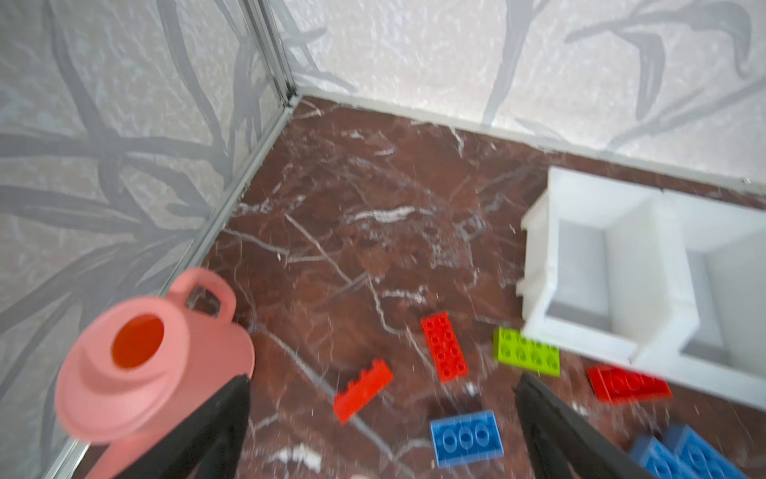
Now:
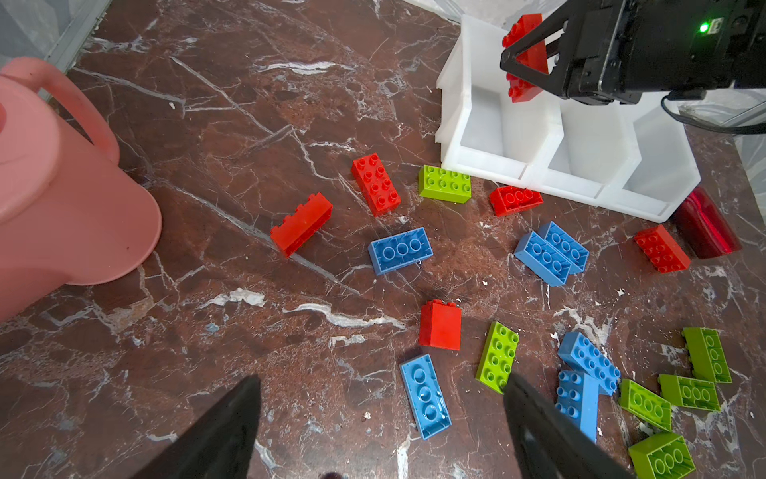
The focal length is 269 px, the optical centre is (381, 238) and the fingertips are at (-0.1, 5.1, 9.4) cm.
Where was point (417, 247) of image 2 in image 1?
[484, 438]
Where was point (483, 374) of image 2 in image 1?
out of view
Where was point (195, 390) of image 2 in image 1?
out of view
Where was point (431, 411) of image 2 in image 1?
out of view
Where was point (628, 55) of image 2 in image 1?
out of view
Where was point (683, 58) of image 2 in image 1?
out of view
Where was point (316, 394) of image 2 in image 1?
out of view
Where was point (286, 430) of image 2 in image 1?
out of view
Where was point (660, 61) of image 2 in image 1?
out of view
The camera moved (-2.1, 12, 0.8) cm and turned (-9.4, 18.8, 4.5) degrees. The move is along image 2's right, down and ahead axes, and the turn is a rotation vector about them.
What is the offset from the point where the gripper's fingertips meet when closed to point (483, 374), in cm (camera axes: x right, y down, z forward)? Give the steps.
Same point in image 1: out of view, so can't triangulate
Depth by eye ≈ 28.6 cm
Right of the camera ≈ 10.8 cm
Down from the camera ≈ 13.5 cm
From the fingertips = (right, down, depth) - fingertips = (10.8, 13.5, 28.6) - (-0.1, 5.1, 9.4) = (10.9, 8.4, 19.2) cm
If I closed now, would that point be between the fingertips? no
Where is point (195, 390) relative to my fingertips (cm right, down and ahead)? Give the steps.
Same point in image 1: out of view, so can't triangulate
Depth by eye ≈ 22.9 cm
Right of the camera ≈ -15.9 cm
Down from the camera ≈ 12.2 cm
From the fingertips = (right, down, depth) - fingertips = (-15.9, 12.2, 22.9) - (-0.1, 5.1, 9.4) = (-15.8, 7.1, 13.5) cm
If I closed now, would that point be between the fingertips? no
